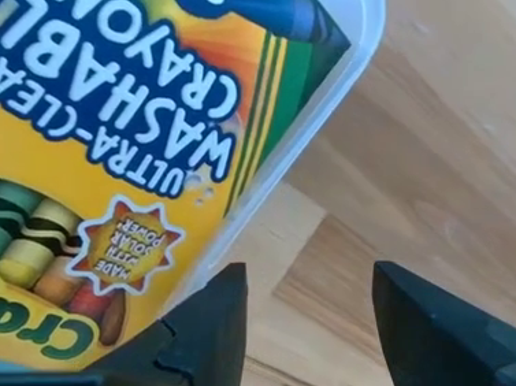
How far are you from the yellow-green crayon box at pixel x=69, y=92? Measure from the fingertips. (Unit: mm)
Looks like 68 millimeters.
